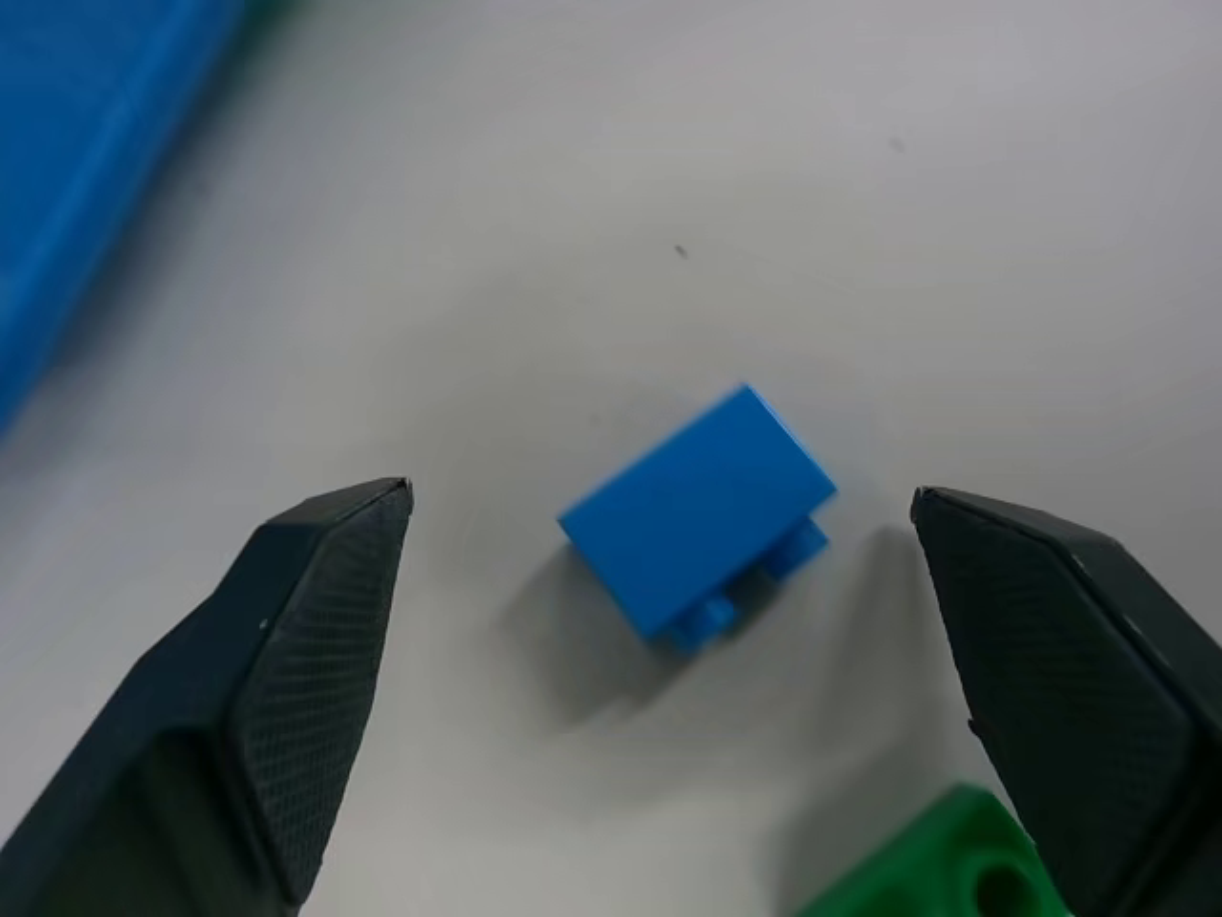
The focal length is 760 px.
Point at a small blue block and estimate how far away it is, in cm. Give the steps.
Position in the image: (697, 512)
Opposite edges: (614, 595), (806, 453)
Size in pixels = √((806 − 614)² + (595 − 453)²) = 239 px
Actual size ≈ 3.0 cm
Depth = focal length × actual size / size in pixels = 760 × 3.0 / 239 = 9.5 cm
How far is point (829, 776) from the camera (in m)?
0.097
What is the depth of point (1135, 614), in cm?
6.4
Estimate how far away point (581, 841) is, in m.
0.098
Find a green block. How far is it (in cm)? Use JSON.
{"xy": [936, 862], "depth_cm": 8.7}
